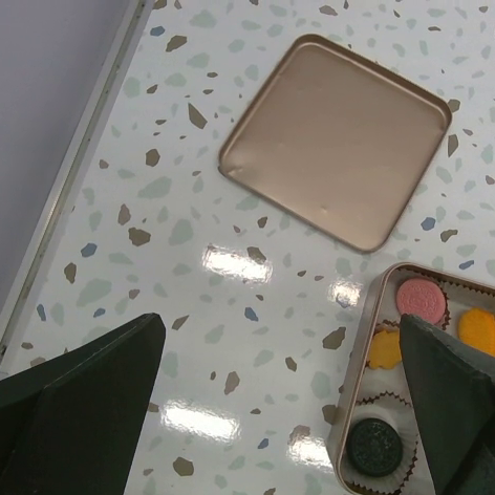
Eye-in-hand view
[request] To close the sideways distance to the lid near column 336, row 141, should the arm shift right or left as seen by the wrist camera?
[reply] right
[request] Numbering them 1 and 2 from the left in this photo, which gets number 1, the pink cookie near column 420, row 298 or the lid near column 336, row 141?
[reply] the lid
